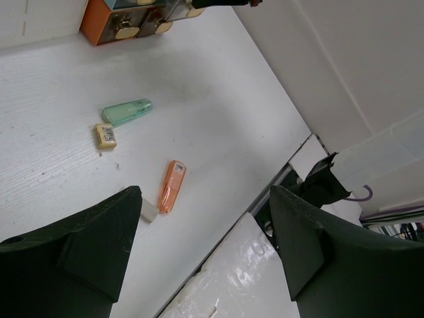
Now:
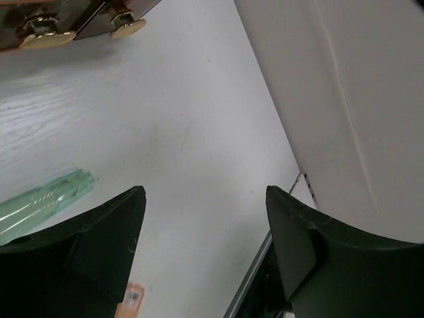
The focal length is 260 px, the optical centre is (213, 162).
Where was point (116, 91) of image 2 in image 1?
[161, 65]
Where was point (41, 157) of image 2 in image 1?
[126, 92]
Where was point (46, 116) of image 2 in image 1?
[127, 74]
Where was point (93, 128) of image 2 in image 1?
[150, 81]
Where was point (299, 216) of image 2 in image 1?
on the gripper
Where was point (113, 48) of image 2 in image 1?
[156, 43]
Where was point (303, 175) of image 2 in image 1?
[314, 135]
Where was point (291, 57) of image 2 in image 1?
[285, 42]
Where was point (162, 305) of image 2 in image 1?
[199, 185]
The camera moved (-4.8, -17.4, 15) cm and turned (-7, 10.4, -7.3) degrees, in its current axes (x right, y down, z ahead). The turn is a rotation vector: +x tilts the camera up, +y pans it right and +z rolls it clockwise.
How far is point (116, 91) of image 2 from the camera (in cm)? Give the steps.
Same point in image 1: (161, 65)
Lens distortion: small
With the camera's turn undone = (161, 65) rotated by (7, -10.4, 7.3) degrees = (122, 11)
Shift in y = 11 - 91 = -80 px
Pixels from centre = 11 - 162 = -151 px
Depth = (focal length · move down - pixels from centre · move ahead) / shift = (260 · (-17.4) - (-151) · 15) / (-80) = (-4524 - (-2265)) / (-80) = -2259 / (-80) = 28.2 cm
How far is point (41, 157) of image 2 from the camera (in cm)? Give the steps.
Same point in image 1: (126, 92)
Lens distortion: small
With the camera's turn undone = (126, 92) rotated by (7, -10.4, 7.3) degrees = (77, 34)
Shift in y = 34 - 157 = -123 px
Pixels from centre = 34 - 162 = -128 px
Depth = (focal length · move down - pixels from centre · move ahead) / shift = (260 · (-17.4) - (-128) · 15) / (-123) = (-4524 - (-1920)) / (-123) = -2604 / (-123) = 21.2 cm
